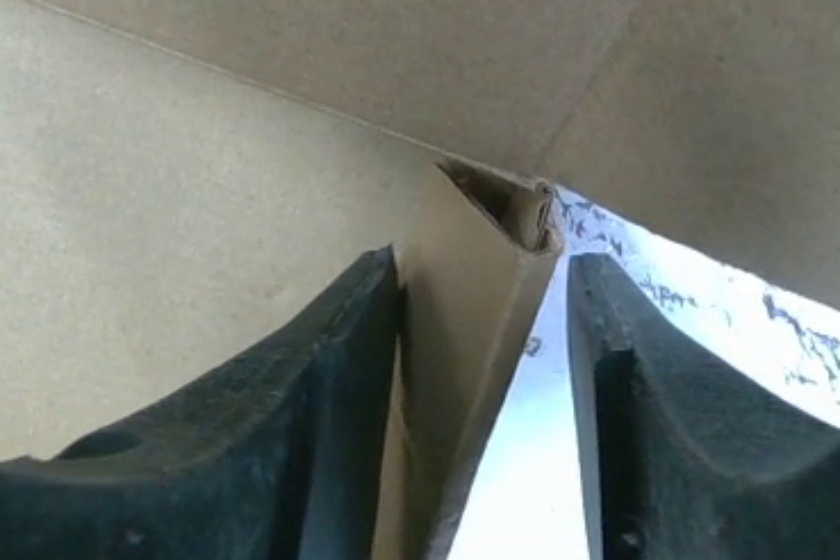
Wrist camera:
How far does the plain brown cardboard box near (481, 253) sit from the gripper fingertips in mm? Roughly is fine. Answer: 25 millimeters away.
